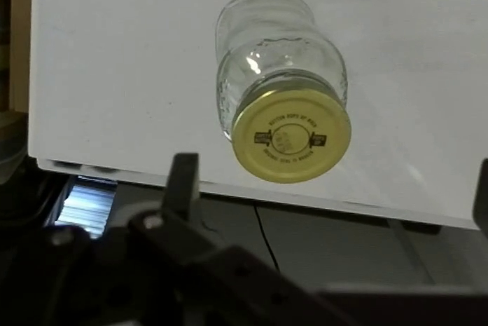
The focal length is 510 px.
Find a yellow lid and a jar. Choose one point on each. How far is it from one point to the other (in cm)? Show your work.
Yellow lid: at (292, 121), depth ≈ 27.5 cm
Jar: at (283, 70), depth ≈ 28.3 cm
Gap across the image ≈ 2.8 cm
Depth gap = 28.3 − 27.5 = 0.8 cm
Straight-line distance = √(gap across the image² + depth gap²) = √(2.8² + 0.8²) = 2.9 cm
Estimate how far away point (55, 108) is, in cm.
45.5
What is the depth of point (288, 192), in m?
0.515
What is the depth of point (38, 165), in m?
0.495
